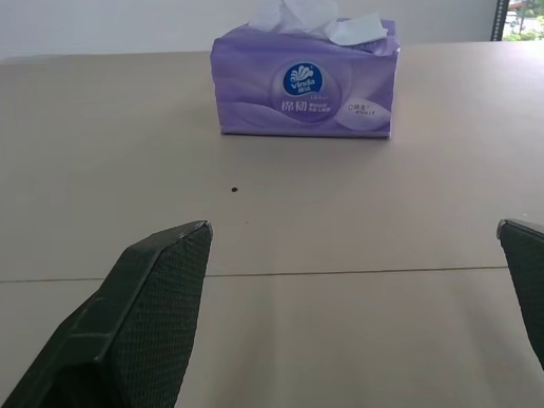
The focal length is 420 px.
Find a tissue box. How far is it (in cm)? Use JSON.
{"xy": [280, 83], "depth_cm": 26.1}
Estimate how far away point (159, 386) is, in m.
0.070
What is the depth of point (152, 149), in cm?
28.6
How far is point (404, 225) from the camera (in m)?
0.201
